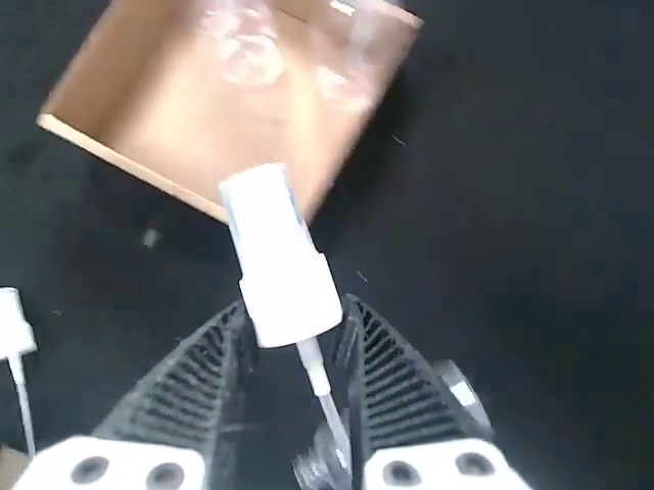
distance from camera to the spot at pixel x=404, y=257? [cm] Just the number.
29.4
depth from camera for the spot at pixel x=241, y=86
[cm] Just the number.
29.8
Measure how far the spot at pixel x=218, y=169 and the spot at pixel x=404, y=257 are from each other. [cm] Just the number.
13.1
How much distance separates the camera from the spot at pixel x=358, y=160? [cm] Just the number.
29.8
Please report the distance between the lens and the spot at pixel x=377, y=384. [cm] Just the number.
9.7
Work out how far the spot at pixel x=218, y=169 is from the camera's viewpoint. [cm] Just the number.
29.4
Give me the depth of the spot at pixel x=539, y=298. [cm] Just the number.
29.4
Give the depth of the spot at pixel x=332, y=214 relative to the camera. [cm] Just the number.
29.5
